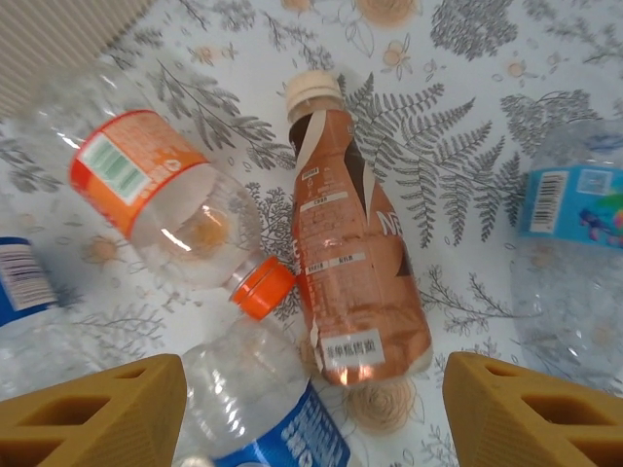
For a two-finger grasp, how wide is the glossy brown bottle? 2.0 inches.
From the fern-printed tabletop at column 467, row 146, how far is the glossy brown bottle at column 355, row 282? 5.1 inches.
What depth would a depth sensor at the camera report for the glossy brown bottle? 6.6 inches.
